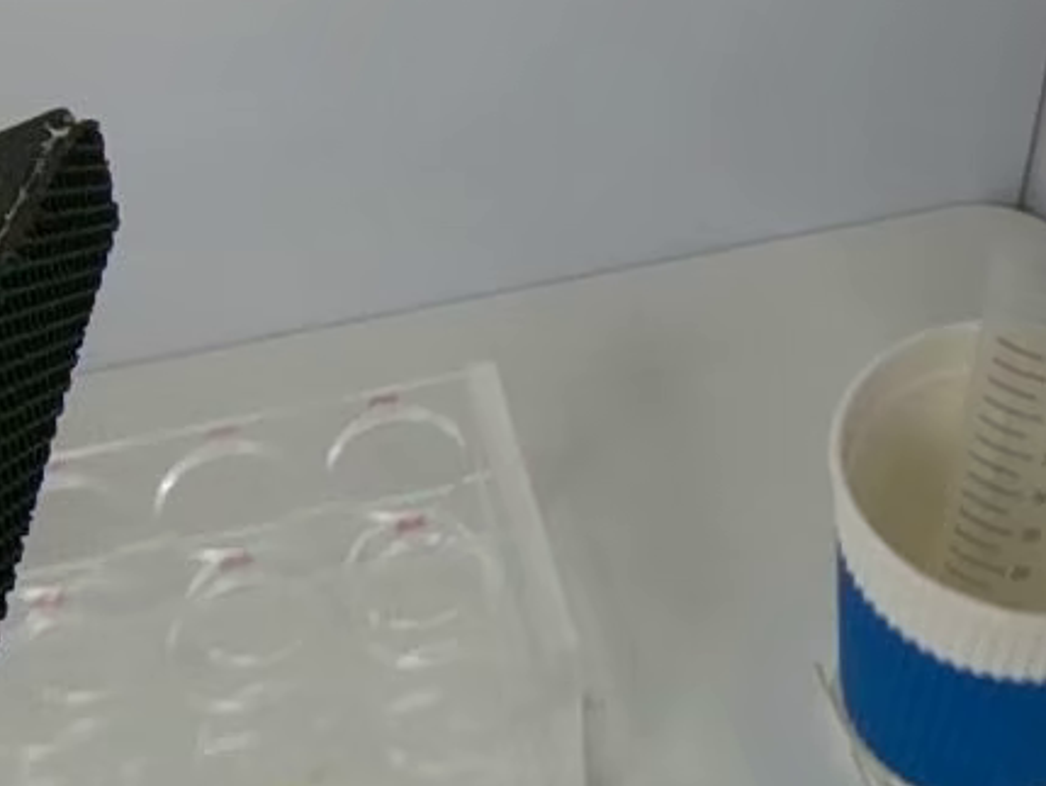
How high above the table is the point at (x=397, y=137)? 2.6 inches
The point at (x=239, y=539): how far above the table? 1.9 inches
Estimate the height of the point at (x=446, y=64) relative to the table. 3.5 inches
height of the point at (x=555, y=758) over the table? 0.7 inches
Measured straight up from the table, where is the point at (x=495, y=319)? 0.0 inches
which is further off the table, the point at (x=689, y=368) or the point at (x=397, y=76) the point at (x=397, y=76)
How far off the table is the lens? 13.2 inches
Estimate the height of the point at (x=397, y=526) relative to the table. 2.0 inches
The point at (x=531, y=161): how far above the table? 1.9 inches
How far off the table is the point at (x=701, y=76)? 2.7 inches
